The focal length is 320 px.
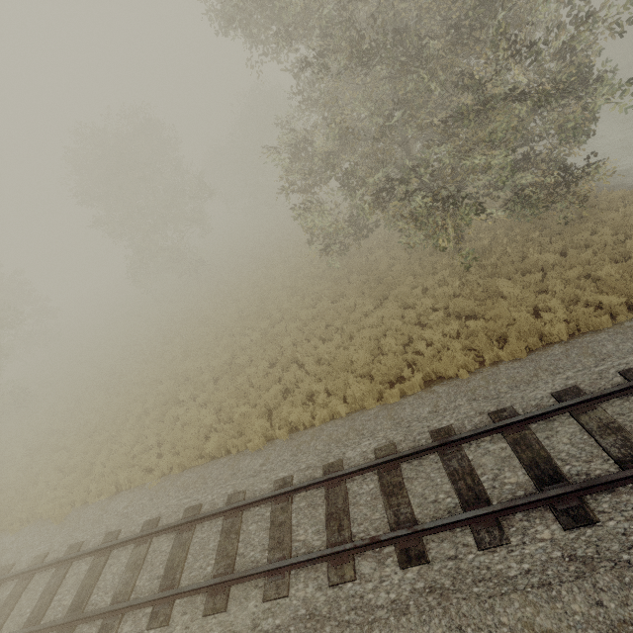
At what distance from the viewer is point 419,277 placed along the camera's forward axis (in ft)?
45.0

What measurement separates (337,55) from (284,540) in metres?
13.0

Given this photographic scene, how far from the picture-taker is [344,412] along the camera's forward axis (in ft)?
31.4

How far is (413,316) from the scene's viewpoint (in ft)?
39.6

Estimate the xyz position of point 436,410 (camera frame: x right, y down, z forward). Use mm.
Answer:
(3097, 2434, 8156)

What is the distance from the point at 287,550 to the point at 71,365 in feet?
94.9

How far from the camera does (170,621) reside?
6.61 meters

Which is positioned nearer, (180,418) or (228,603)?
(228,603)

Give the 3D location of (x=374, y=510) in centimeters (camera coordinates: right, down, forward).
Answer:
(122, 410, 667)

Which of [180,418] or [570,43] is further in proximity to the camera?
[180,418]

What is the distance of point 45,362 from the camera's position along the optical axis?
102 feet

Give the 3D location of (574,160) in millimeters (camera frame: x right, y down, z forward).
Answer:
(15086, -9121, 18531)

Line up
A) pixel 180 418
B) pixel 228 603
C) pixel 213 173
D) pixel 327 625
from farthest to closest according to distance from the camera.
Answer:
pixel 213 173
pixel 180 418
pixel 228 603
pixel 327 625

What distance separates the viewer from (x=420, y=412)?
8312mm

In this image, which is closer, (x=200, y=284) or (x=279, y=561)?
(x=279, y=561)

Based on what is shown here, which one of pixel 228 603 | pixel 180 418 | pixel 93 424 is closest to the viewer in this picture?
pixel 228 603

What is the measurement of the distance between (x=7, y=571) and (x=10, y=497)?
5447mm

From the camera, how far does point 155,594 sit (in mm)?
6961

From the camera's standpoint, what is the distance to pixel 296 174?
13617 millimetres

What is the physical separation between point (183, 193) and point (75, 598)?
29.3 meters

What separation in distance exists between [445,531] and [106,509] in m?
10.6

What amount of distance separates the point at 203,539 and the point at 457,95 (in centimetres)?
1447

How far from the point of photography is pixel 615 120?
21047 mm
